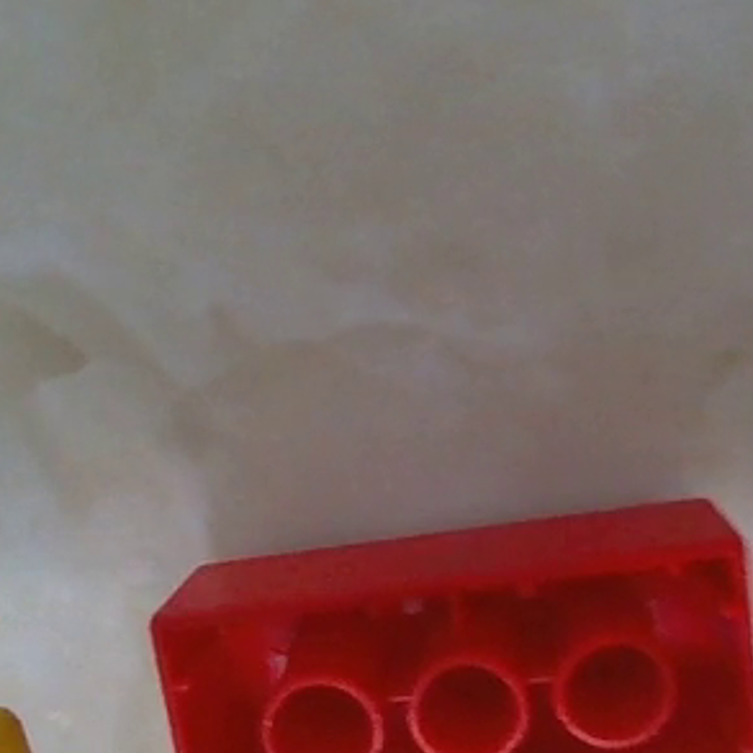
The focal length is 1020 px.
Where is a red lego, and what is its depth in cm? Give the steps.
Position in the image: (517, 684)
Edges: (173, 731), (751, 654)
Size in the image = sqrt((751 - 173)^2 + (731 - 654)^2) = 583 px
True size ≈ 6.3 cm
Depth = focal length * true size / size in the image = 1020 * 6.3 / 583 = 11.0 cm
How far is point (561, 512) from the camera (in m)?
0.129
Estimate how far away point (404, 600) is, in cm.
11.1
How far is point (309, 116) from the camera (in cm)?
12.1
